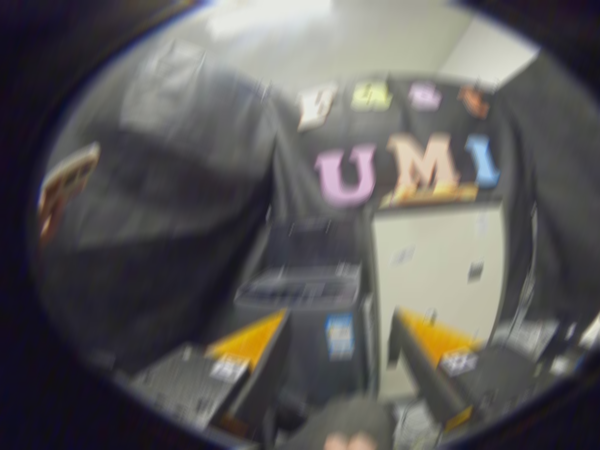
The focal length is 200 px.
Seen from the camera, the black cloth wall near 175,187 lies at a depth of 52.8 cm.
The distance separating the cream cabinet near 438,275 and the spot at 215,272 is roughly 70.1 cm.
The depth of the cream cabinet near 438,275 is 36.6 cm.
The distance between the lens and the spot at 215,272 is 69.2 cm.
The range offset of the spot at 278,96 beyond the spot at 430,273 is 68.2 cm.
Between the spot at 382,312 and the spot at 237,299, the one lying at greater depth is the spot at 237,299.
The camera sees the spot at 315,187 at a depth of 102.5 cm.
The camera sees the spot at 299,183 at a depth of 104.3 cm.
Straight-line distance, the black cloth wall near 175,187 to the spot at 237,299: 41.5 cm.
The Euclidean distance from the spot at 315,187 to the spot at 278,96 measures 76.3 cm.
